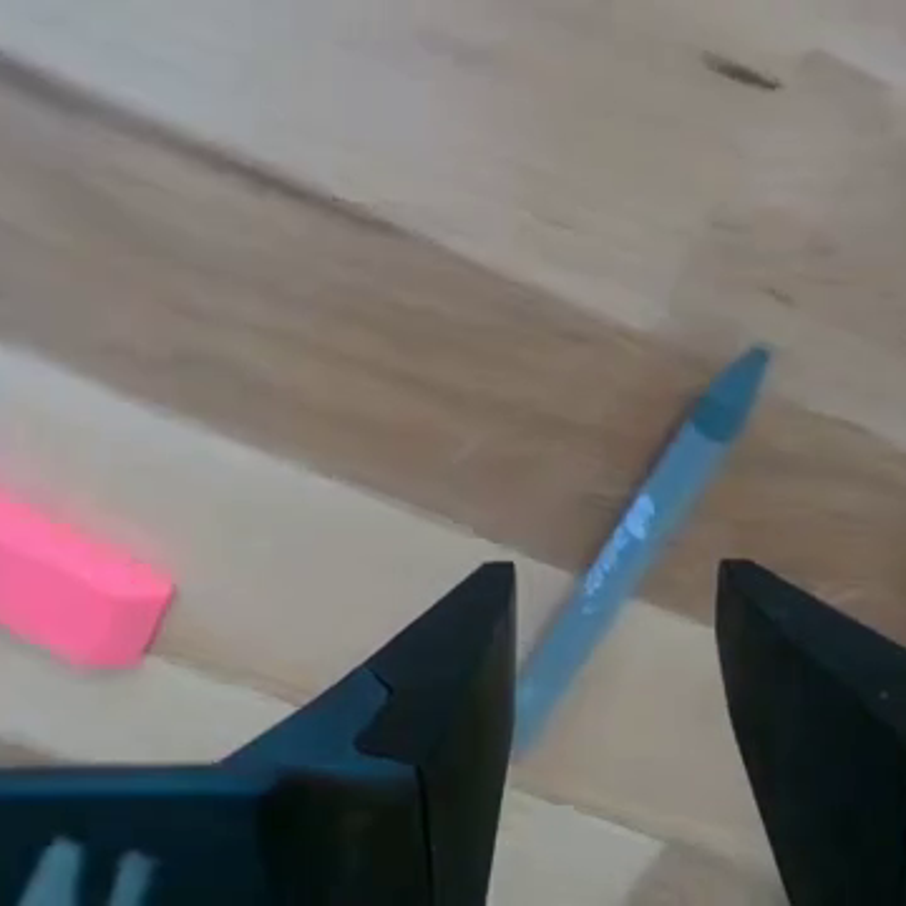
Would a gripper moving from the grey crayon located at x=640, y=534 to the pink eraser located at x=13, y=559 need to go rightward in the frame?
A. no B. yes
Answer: A.
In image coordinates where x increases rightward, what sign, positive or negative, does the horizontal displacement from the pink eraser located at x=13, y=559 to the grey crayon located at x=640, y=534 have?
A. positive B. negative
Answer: A.
